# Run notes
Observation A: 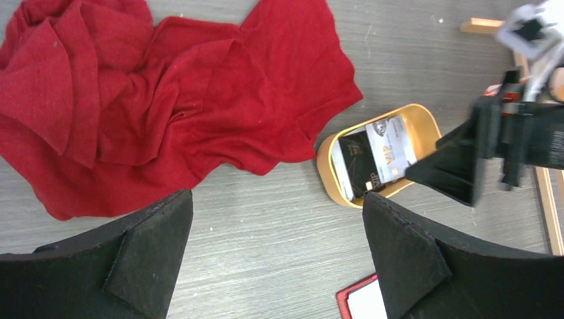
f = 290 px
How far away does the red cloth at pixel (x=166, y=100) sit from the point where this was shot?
~30.2cm
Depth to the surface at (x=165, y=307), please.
~11.5cm
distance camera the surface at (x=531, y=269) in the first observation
~4.9cm
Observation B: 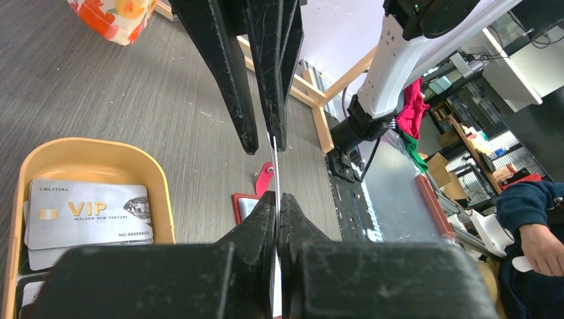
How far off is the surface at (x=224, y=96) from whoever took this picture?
~13.3cm
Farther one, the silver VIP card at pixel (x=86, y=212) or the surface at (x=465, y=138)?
the surface at (x=465, y=138)
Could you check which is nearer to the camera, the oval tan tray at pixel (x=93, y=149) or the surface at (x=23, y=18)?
the oval tan tray at pixel (x=93, y=149)
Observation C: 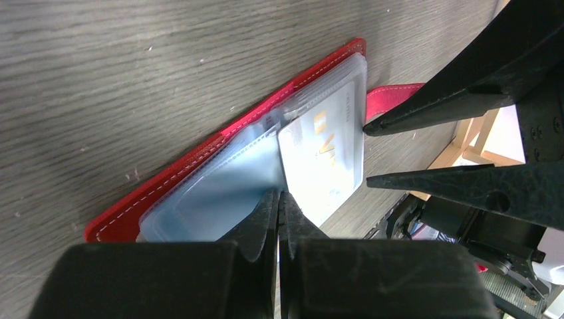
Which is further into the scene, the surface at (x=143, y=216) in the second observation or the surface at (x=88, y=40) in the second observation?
the surface at (x=88, y=40) in the second observation
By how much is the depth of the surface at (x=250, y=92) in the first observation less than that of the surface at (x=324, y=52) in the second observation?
47.6cm
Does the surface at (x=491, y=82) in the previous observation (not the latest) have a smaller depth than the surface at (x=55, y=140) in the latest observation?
nope
